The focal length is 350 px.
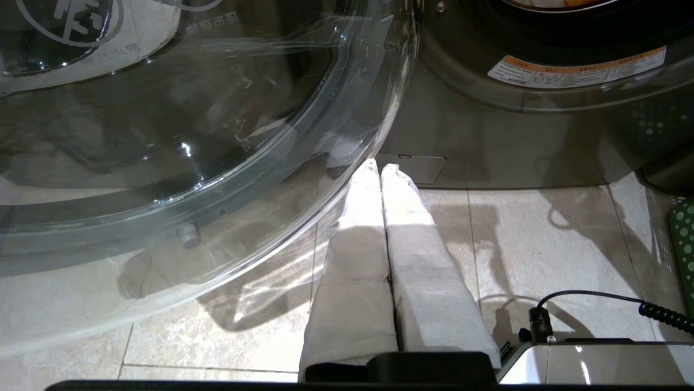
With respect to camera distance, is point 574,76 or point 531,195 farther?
point 531,195

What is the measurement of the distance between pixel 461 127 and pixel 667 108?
31.6cm

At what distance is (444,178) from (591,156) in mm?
275

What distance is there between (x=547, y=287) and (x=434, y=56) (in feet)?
1.718

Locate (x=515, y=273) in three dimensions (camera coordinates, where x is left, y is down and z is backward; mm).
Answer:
(-349, 150, -721)

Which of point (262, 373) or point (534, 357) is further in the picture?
point (262, 373)

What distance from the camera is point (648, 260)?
73.0cm

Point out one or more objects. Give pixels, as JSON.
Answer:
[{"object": "open glass door", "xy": [179, 136]}]

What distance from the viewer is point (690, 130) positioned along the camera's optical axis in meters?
0.611

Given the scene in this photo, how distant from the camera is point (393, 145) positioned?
2.104ft

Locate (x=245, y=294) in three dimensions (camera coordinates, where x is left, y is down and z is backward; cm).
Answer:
(19.6, 18.6, -70.1)

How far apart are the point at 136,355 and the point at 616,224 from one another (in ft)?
3.327

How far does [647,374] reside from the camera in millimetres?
429

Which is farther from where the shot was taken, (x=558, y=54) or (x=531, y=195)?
(x=531, y=195)

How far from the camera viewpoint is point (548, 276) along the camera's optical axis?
2.355 feet

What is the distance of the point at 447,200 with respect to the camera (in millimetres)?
788

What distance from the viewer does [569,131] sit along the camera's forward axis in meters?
0.592

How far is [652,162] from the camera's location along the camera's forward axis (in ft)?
2.504
